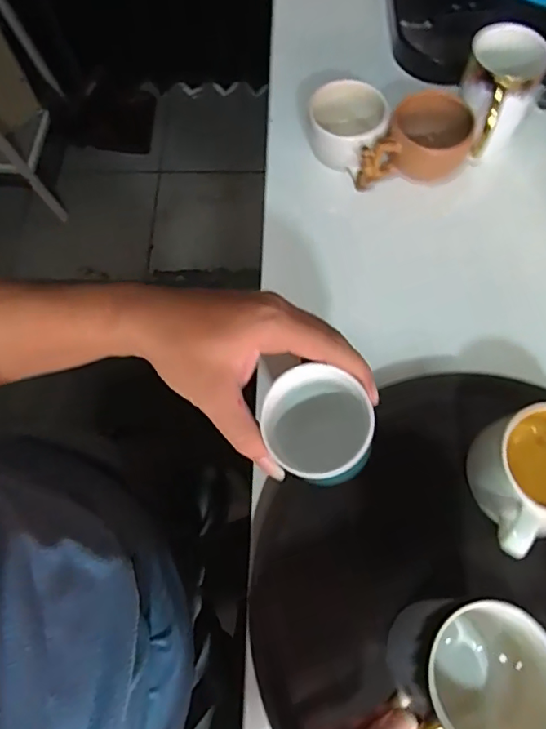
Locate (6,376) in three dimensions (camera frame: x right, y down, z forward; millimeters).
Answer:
(-166, 7, 340)

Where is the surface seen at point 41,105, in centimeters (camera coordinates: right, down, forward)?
(-68.7, -76.9, 157.7)

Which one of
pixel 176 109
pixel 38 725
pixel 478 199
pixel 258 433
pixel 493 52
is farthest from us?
pixel 176 109

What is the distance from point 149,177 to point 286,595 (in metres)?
1.539

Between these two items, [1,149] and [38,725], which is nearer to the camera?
[38,725]

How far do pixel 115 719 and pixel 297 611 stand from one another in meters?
0.160

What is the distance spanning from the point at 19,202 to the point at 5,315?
1584 mm

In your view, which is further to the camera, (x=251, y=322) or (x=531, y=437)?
(x=531, y=437)

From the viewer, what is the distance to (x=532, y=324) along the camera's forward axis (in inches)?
24.41

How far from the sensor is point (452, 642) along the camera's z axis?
0.374 m

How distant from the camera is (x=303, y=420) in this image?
37.7 centimetres

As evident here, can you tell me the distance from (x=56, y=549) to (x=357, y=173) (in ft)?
1.395

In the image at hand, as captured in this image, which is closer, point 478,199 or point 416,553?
point 416,553

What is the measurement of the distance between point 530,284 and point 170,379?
473mm

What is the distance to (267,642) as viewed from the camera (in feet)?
1.328

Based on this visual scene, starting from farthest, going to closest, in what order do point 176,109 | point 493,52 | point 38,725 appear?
1. point 176,109
2. point 493,52
3. point 38,725

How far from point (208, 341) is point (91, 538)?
13.7 cm

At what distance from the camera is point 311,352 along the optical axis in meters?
0.311

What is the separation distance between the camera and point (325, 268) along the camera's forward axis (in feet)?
2.078

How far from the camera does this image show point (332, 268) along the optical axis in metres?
0.634

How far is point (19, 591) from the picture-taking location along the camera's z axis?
0.270 meters

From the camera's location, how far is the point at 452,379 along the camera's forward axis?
1.485ft

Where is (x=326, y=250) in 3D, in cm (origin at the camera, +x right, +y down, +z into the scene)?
(6.4, -13.6, 62.3)
